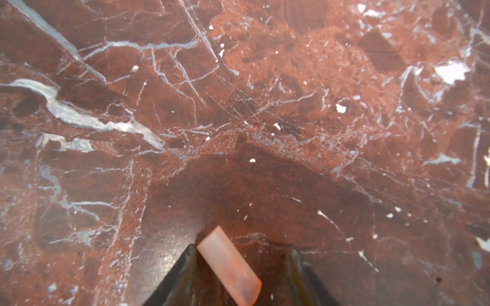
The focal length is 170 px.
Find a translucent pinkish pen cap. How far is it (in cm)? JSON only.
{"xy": [242, 284], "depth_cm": 9.1}
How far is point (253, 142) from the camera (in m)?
0.108
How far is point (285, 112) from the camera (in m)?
0.111
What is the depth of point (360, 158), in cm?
10.5
